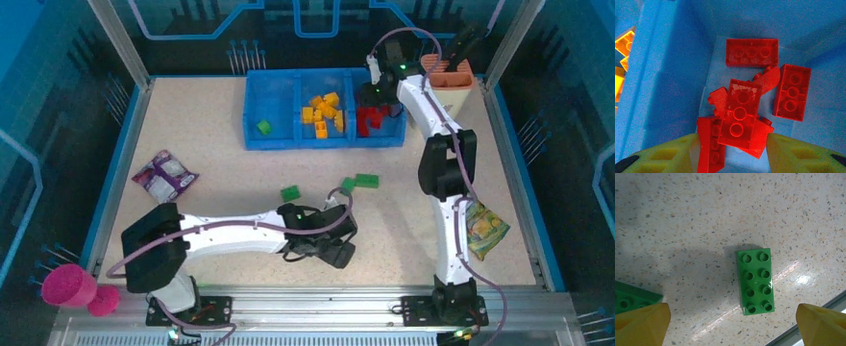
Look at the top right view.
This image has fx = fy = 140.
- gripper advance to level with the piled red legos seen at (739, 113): 2 in
